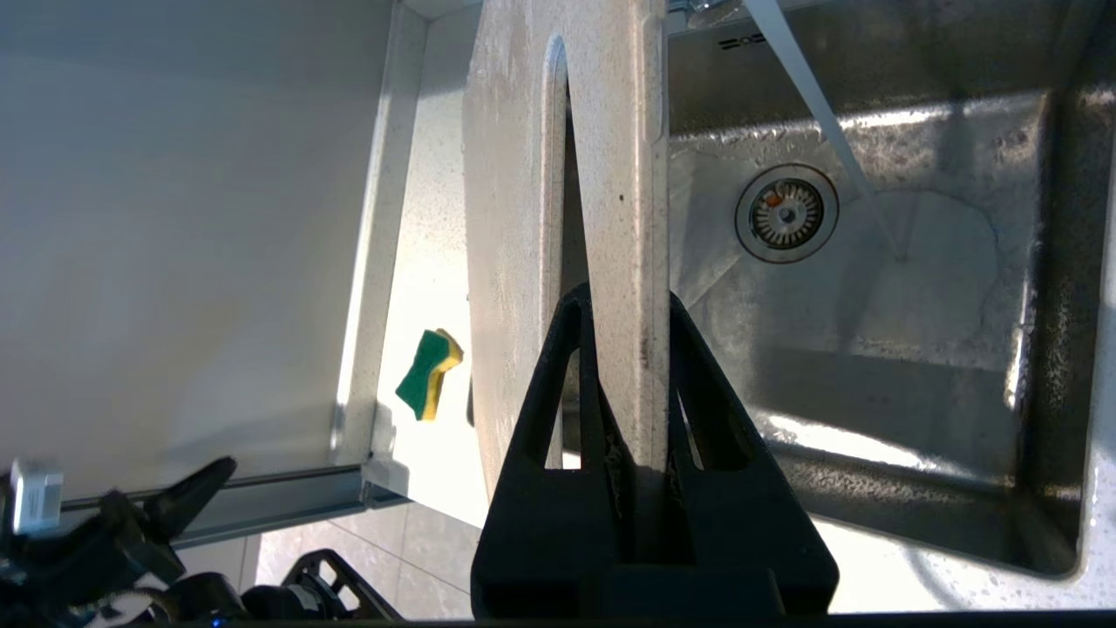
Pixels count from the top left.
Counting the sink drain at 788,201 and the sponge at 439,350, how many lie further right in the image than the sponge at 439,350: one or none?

One.

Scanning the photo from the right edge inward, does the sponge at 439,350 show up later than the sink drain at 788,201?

Yes.

